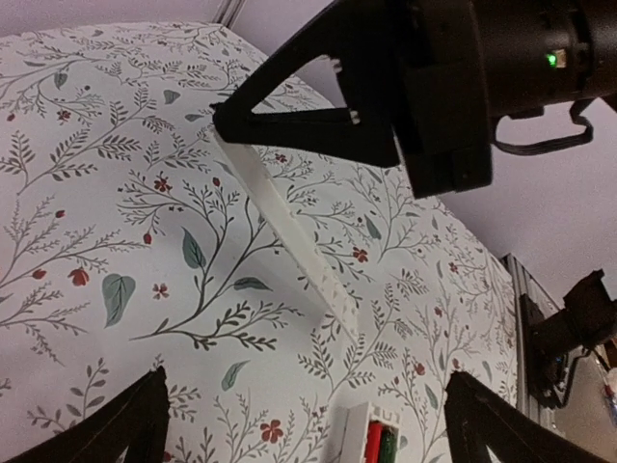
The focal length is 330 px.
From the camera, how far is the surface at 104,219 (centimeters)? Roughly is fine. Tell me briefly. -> That's 18 centimetres.
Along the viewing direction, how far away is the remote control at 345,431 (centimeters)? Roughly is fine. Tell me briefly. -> Looks like 18 centimetres.
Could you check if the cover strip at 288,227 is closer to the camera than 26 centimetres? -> yes
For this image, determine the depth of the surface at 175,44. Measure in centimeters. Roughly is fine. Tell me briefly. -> Around 38 centimetres.
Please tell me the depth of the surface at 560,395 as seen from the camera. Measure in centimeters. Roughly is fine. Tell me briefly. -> 32 centimetres or so.
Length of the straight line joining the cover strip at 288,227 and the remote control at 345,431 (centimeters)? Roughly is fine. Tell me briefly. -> ~13 centimetres
